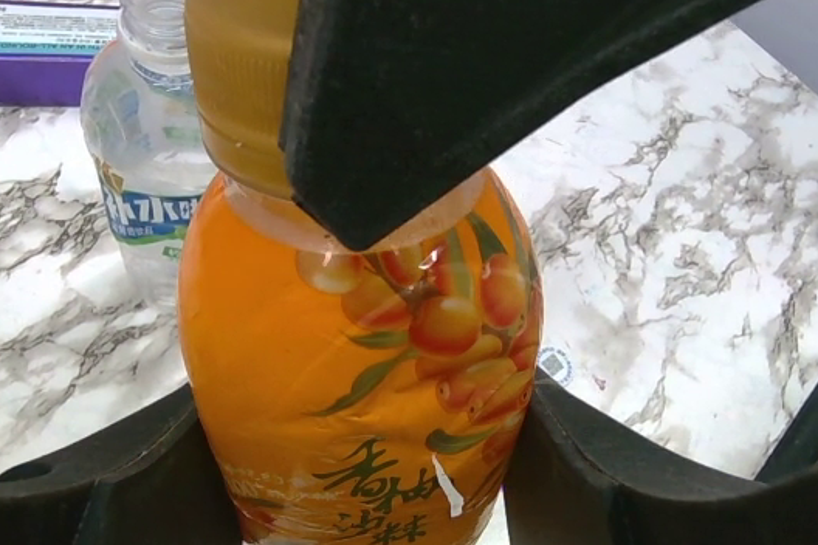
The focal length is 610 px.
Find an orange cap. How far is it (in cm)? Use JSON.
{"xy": [240, 5], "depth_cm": 6.5}
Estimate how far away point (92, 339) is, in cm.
32.3
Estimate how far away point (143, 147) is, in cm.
21.1
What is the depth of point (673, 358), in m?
0.406
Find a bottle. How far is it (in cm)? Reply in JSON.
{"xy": [361, 380], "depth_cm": 8.2}
